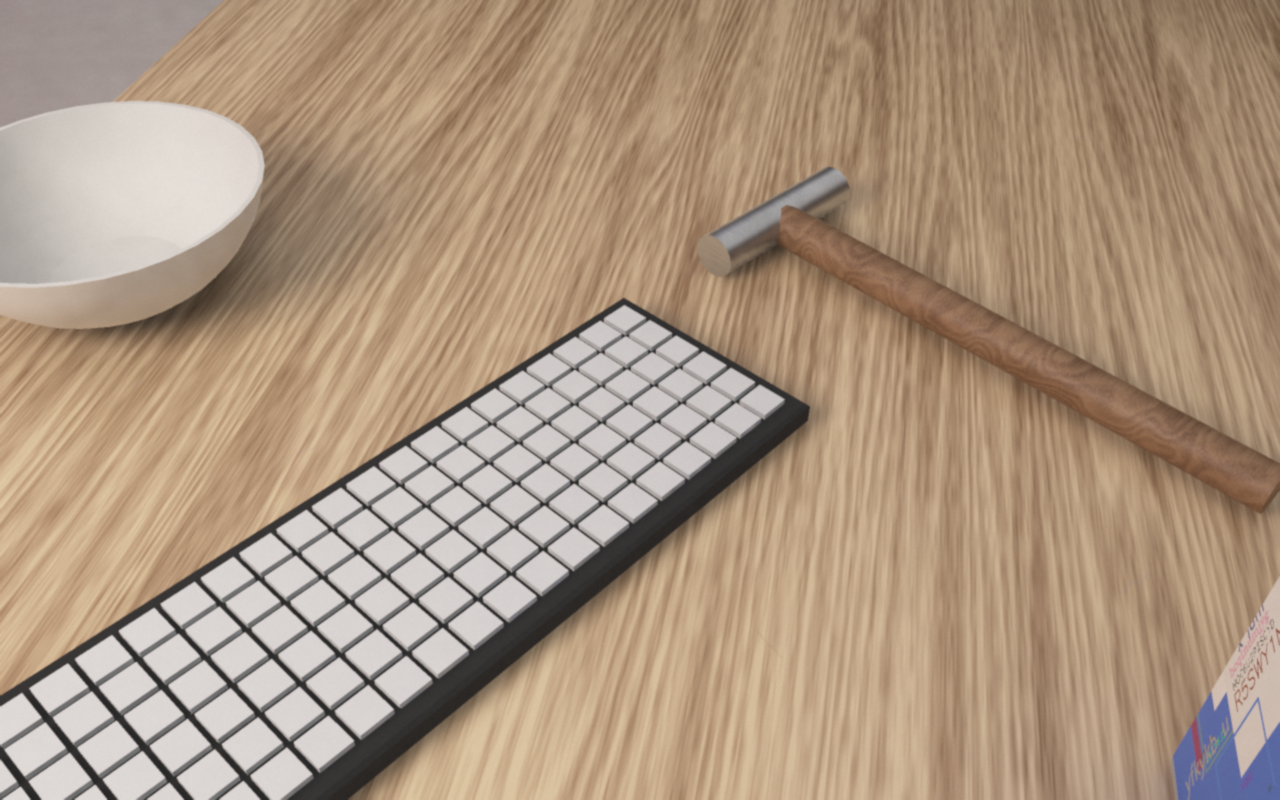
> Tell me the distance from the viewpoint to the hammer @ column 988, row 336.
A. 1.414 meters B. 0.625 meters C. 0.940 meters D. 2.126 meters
B
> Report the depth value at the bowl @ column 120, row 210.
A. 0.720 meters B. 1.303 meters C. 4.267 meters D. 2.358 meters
A
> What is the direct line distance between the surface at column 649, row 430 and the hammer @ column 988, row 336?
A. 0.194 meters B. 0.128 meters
A
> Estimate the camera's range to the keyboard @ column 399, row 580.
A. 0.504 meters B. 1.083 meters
A
